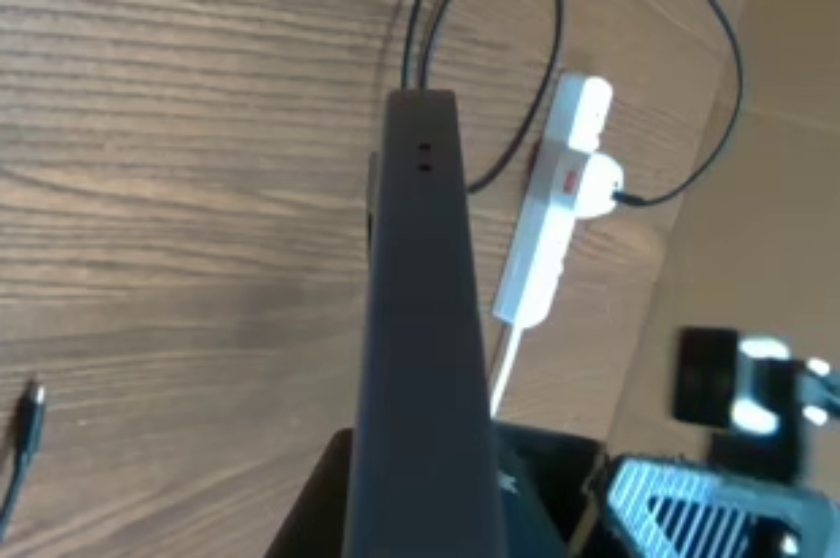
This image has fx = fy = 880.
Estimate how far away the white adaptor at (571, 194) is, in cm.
71.6
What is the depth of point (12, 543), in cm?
38.8
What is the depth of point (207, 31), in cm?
39.7
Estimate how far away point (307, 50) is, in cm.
45.4
